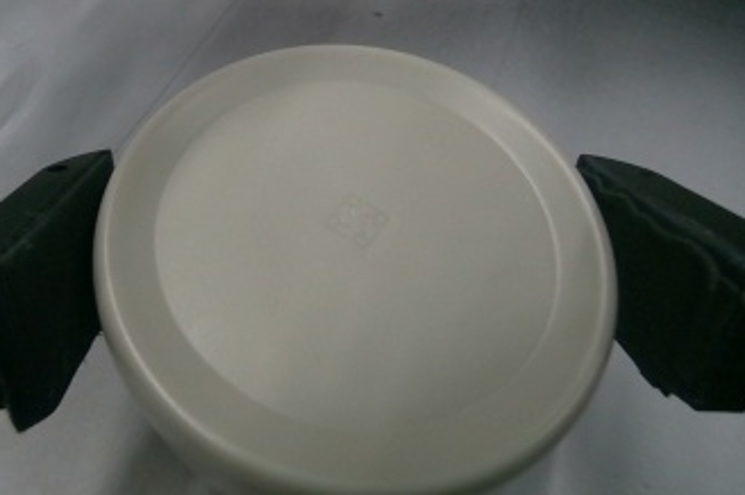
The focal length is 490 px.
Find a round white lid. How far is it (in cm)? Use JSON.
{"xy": [355, 284], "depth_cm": 7.4}
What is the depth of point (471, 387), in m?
0.07
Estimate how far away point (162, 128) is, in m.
0.08
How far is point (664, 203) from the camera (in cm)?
7.3
